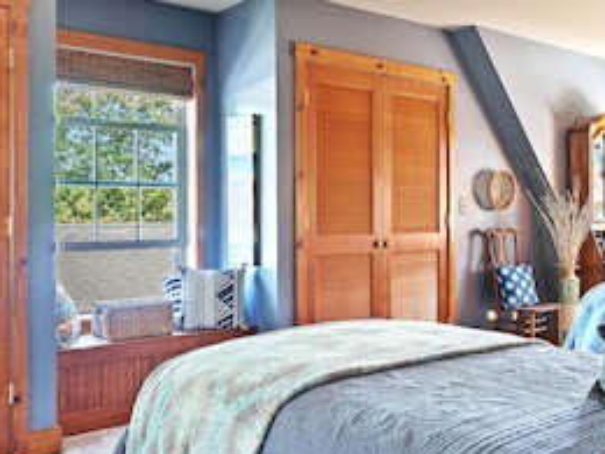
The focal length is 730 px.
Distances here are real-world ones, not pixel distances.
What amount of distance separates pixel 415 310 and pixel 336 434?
375 centimetres

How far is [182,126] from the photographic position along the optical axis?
5.08 meters

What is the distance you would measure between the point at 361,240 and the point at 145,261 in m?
1.42

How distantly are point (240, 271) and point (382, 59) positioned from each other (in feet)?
5.63

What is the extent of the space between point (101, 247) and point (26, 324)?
1248 mm

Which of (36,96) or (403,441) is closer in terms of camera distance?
(403,441)

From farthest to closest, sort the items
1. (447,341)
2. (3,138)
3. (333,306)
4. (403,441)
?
(333,306), (3,138), (447,341), (403,441)

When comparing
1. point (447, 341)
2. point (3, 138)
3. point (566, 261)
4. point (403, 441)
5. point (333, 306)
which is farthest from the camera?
point (566, 261)

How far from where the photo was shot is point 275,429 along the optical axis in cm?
157

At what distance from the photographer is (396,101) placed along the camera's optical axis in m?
5.02

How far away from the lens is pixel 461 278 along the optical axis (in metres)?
5.40

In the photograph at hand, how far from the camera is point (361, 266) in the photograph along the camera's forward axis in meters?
4.82

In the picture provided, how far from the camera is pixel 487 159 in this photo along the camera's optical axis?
18.4ft

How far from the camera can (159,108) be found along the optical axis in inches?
197

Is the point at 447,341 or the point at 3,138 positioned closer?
the point at 447,341

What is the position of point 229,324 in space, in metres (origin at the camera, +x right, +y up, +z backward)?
(-0.42, -0.59, -4.58)

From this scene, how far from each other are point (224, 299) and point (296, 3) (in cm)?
188

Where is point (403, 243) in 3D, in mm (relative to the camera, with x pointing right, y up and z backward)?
(719, -111, -5031)

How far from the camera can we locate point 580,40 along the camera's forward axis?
17.9 feet

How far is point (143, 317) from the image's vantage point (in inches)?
169

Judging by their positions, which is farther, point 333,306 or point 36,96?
point 333,306

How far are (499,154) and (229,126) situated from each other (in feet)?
7.25

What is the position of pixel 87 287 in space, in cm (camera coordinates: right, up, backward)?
(-130, -37, -478)
